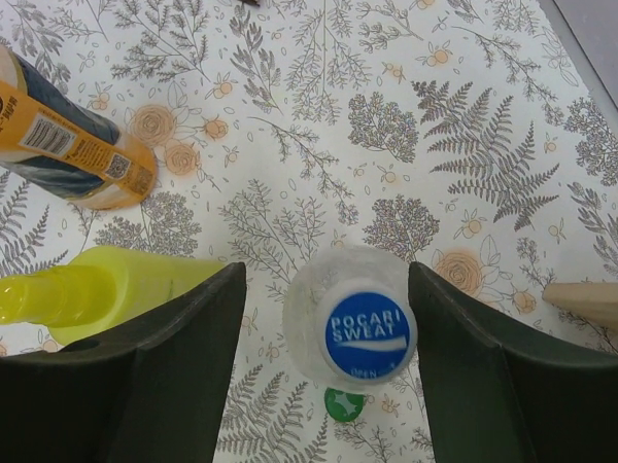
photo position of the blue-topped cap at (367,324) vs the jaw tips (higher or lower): lower
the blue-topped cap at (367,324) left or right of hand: right
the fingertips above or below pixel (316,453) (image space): above
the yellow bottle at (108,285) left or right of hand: left
